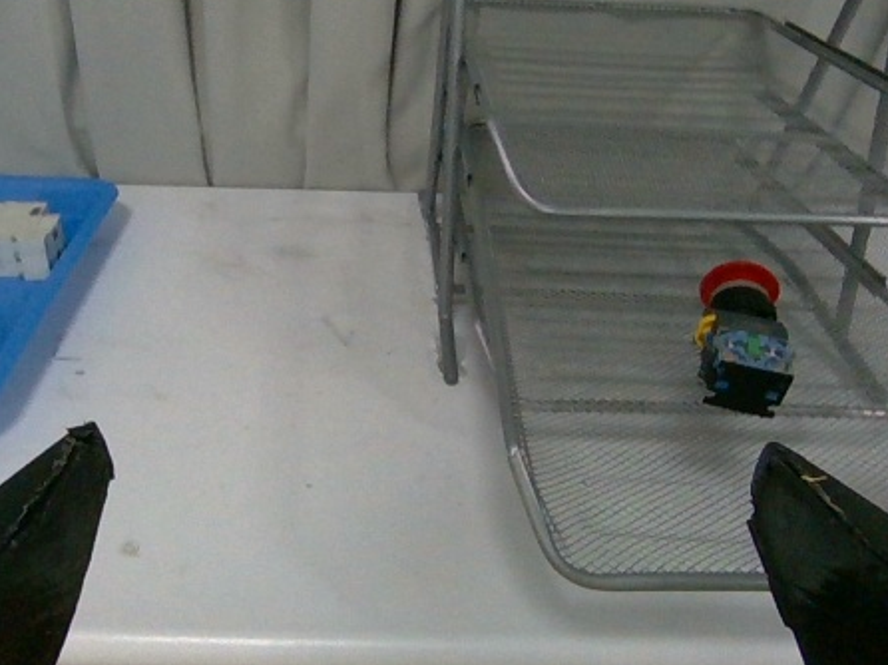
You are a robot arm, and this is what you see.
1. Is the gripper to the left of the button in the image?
Yes
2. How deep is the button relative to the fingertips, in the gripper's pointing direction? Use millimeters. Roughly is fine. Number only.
220
